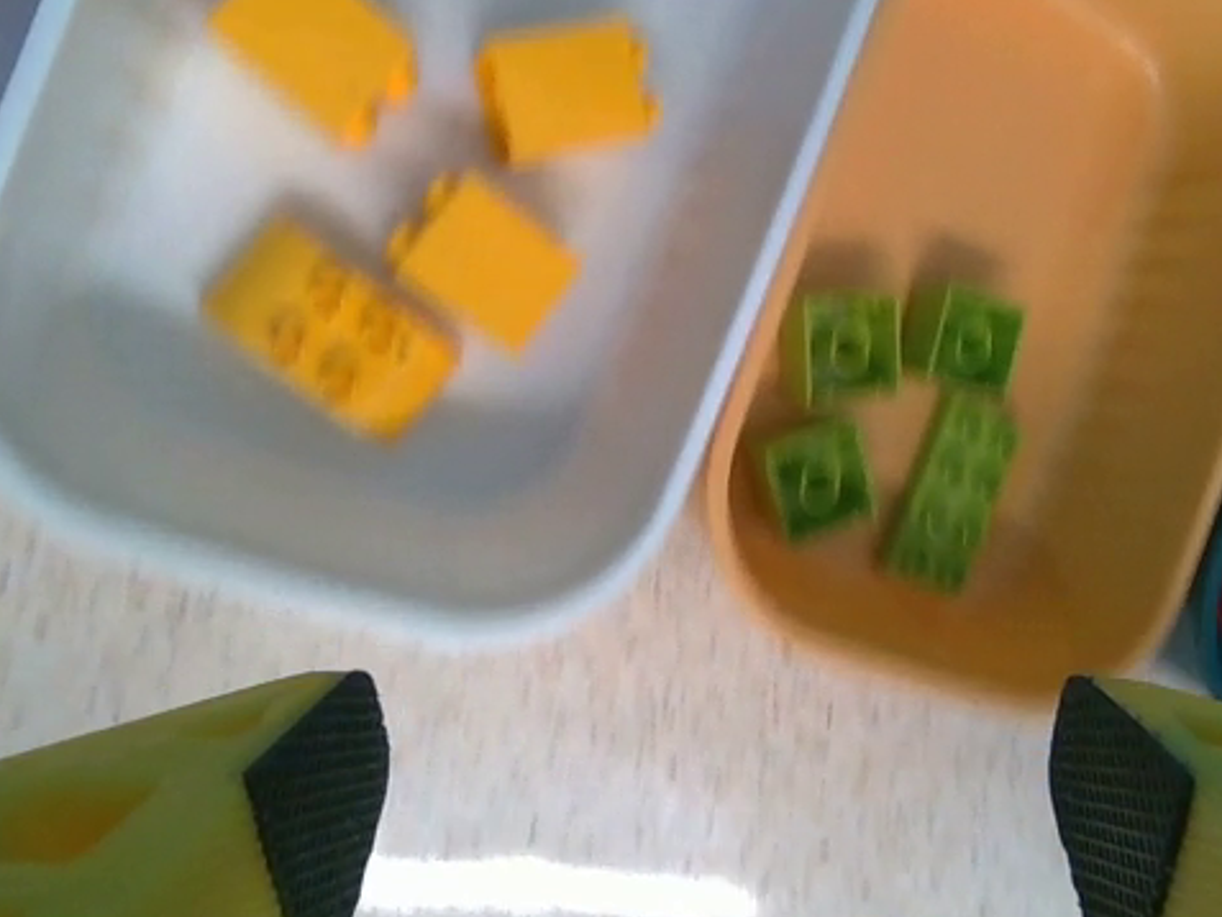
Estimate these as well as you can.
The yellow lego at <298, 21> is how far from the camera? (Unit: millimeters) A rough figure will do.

Around 237 millimetres

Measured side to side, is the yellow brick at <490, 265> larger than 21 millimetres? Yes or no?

Yes

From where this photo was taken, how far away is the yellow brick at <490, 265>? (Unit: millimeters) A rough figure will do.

Around 256 millimetres

